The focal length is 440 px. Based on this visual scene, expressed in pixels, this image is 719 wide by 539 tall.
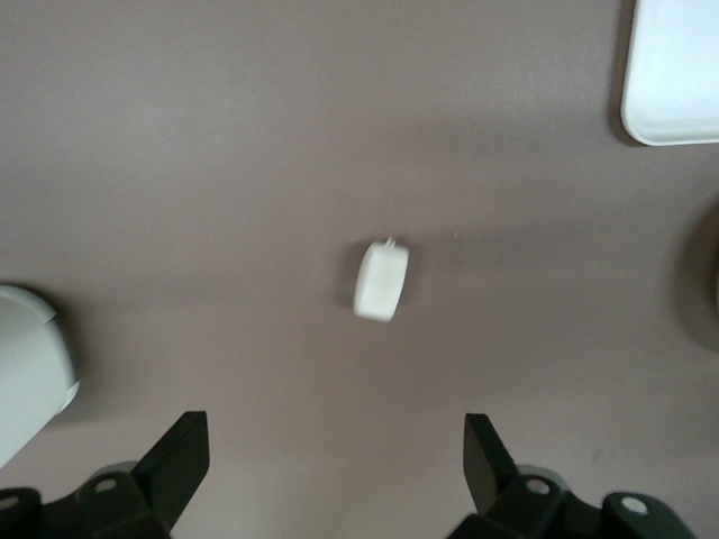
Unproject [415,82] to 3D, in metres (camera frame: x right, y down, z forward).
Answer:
(0.042, -0.156, 0.353)

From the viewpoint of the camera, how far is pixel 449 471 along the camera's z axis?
486 millimetres

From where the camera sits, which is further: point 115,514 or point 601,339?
point 601,339

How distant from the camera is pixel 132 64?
0.34 meters

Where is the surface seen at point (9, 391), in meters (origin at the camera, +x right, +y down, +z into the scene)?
(-0.278, 0.092, 0.340)

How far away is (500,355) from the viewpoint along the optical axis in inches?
17.35

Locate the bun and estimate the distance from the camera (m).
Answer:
(382,282), 0.368 m

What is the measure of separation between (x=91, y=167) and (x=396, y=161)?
0.840 feet

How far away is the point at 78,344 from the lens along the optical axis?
41.3 cm

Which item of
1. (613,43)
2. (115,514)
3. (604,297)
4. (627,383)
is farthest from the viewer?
(627,383)

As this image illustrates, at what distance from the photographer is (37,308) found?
0.38 m

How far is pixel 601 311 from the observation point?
43.0 centimetres

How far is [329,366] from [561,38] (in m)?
0.35

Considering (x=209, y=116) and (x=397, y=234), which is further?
(x=397, y=234)

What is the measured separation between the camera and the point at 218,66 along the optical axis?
342 millimetres

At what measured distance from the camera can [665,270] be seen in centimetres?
41.9

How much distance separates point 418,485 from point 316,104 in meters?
0.41

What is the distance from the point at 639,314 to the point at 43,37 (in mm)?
576
